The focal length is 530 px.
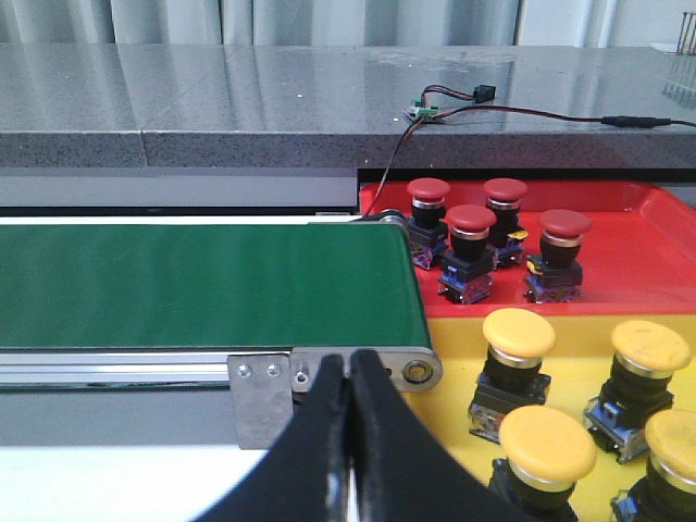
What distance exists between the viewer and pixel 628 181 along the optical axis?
58.4cm

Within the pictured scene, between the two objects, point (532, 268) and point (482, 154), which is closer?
point (532, 268)

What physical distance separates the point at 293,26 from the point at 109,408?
0.994 metres

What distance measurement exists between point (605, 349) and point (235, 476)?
26.3 centimetres

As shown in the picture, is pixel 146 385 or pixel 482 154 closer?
pixel 146 385

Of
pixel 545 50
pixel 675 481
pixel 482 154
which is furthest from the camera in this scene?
pixel 545 50

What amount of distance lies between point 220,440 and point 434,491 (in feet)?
0.915

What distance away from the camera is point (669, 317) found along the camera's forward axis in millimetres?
378

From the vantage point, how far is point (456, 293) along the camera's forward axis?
16.98 inches

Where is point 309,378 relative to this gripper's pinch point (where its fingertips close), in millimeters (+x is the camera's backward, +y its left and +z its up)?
(-171, 22, -38)

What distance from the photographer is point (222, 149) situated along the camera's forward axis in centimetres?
55.5

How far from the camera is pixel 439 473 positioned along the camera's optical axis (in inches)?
2.75

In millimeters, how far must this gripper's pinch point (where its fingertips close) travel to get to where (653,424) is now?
182

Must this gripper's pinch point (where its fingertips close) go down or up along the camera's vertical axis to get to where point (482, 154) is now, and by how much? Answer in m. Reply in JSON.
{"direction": "up", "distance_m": 0.129}

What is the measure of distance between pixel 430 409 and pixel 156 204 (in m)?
0.408

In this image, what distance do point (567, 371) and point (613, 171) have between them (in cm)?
30.6

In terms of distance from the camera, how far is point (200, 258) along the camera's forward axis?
1.219 ft

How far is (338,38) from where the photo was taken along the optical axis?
1.136 metres

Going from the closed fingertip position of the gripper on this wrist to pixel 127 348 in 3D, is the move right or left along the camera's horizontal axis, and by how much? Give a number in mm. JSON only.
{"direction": "left", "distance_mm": 118}

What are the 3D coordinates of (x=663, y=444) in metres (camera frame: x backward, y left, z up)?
(-0.225, -0.133, -0.082)

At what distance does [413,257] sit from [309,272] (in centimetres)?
16.1

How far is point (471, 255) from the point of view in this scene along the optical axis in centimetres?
42.0

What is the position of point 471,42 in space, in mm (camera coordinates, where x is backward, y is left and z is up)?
(-1166, -275, 444)

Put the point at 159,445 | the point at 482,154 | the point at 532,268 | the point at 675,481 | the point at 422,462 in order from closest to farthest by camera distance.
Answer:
the point at 422,462 → the point at 675,481 → the point at 159,445 → the point at 532,268 → the point at 482,154

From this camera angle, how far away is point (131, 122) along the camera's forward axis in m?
0.576

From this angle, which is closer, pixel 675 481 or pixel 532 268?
pixel 675 481

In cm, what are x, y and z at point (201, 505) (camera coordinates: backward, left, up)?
(-28.4, 7.5, -13.5)
